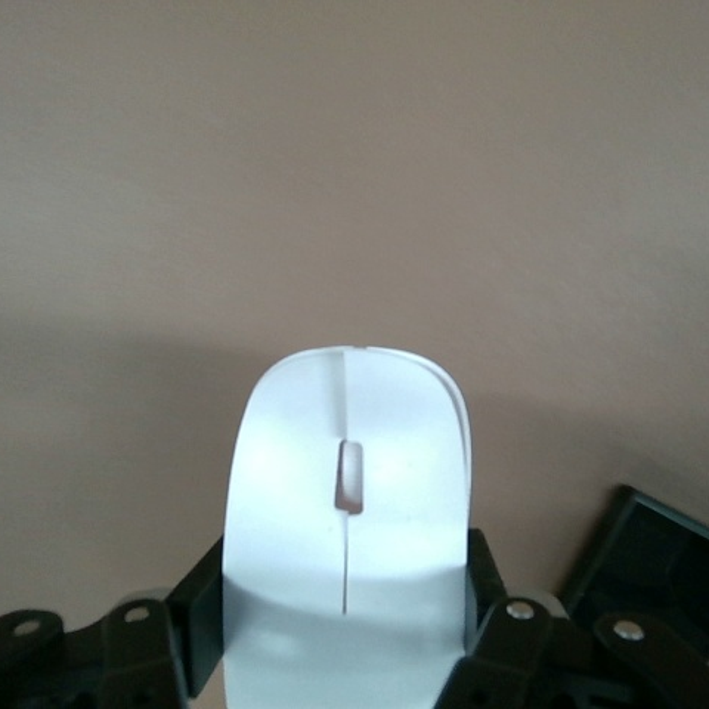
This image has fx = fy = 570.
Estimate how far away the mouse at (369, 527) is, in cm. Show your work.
Physical span ≈ 5.5 cm
Endpoints: (225, 527), (467, 527)
Apparent span = 467 − 225 = 242 px
Distance = focal length × physical span / apparent span = 570 × 5.5 / 242 = 13.0 cm
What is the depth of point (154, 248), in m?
0.263
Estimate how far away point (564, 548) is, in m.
0.274
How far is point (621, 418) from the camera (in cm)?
27.1
